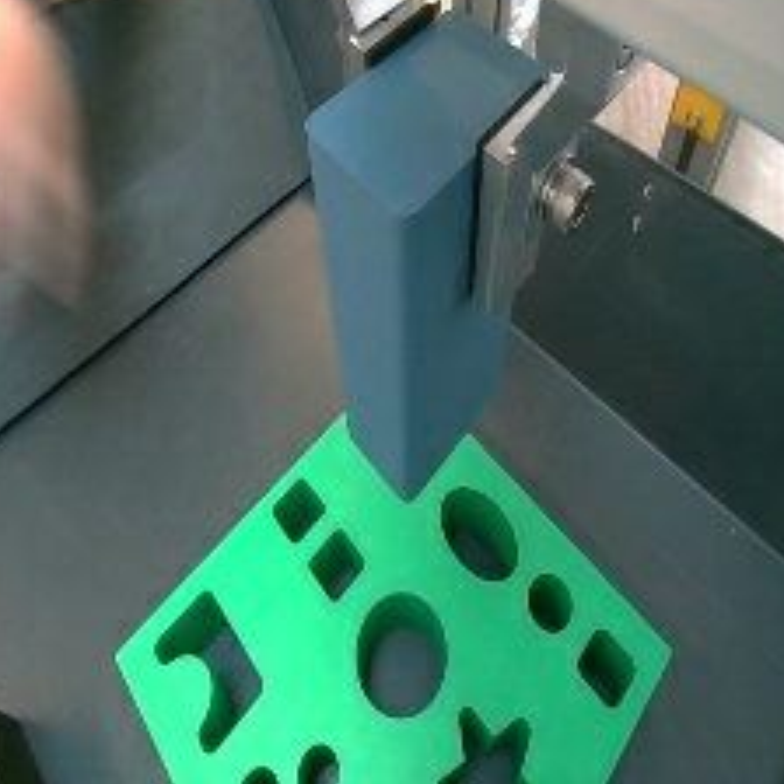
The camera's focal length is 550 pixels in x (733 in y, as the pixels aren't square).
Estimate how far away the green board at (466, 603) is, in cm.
32.9
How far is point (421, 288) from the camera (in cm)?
12.1
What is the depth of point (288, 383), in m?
0.460
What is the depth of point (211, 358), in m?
0.473
